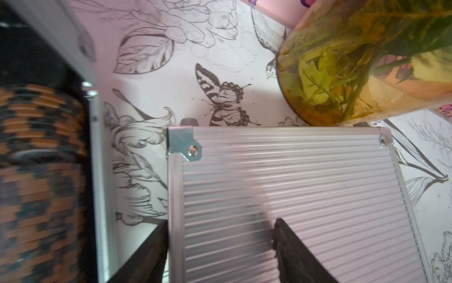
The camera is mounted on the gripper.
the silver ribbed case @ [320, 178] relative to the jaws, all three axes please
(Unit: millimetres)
72 right / 11 up / 31 forward
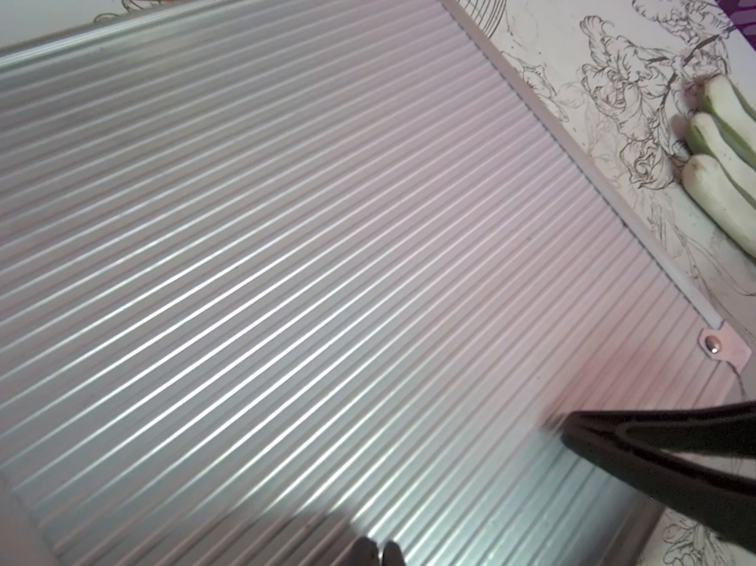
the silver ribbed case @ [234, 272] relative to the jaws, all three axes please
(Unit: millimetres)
35 left / 51 up / 36 forward
